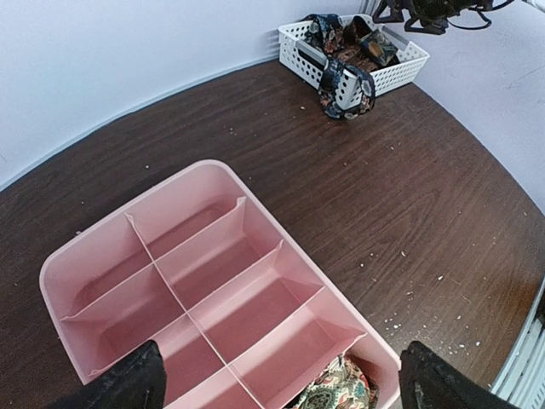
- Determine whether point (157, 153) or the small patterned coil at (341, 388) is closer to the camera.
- The small patterned coil at (341, 388) is in front.
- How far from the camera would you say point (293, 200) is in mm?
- Close to 390 millimetres.
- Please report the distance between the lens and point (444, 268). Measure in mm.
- Maybe 365 millimetres.
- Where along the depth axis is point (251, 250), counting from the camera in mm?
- 347 millimetres or so.
